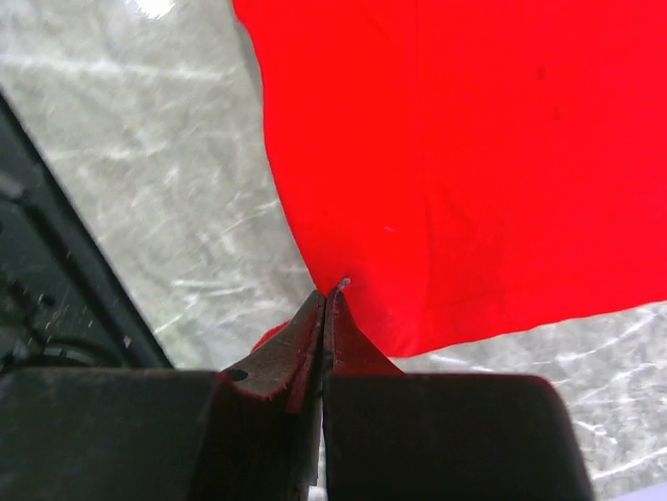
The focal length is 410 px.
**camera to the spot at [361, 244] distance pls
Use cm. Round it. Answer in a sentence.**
By my estimate, the spot at [361, 244] is 21 centimetres from the camera.

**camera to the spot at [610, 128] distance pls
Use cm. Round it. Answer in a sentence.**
By my estimate, the spot at [610, 128] is 20 centimetres from the camera.

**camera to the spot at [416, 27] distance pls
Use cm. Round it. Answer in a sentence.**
By my estimate, the spot at [416, 27] is 17 centimetres from the camera.

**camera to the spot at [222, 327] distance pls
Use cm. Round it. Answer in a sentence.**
By my estimate, the spot at [222, 327] is 22 centimetres from the camera.

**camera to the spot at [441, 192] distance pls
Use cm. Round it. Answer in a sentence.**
By my estimate, the spot at [441, 192] is 20 centimetres from the camera.

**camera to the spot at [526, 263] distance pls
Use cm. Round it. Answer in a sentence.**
By my estimate, the spot at [526, 263] is 22 centimetres from the camera.

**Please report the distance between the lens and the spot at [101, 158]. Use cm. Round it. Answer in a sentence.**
Looking through the camera, the spot at [101, 158] is about 18 centimetres away.

